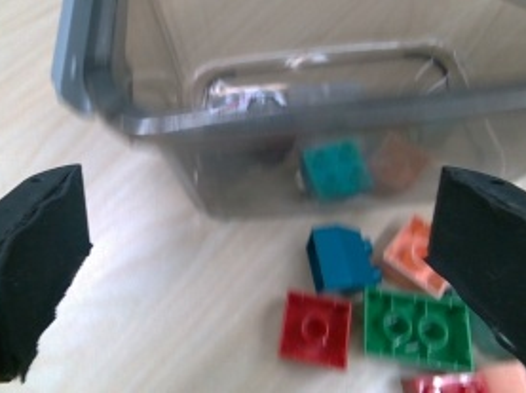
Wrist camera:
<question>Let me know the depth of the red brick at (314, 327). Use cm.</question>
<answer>20.2 cm</answer>
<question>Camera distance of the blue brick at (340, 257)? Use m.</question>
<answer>0.206 m</answer>
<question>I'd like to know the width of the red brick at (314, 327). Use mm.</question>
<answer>31 mm</answer>
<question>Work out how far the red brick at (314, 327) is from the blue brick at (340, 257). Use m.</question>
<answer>0.037 m</answer>
